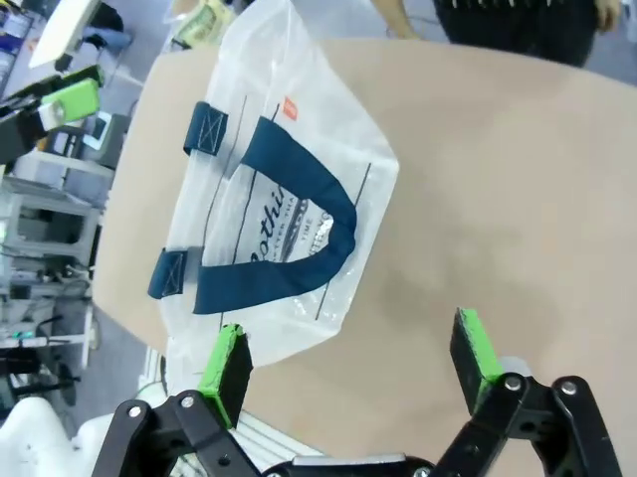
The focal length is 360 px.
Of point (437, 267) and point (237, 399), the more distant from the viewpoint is point (437, 267).
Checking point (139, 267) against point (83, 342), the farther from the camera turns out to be point (83, 342).
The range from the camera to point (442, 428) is 15.5 in.
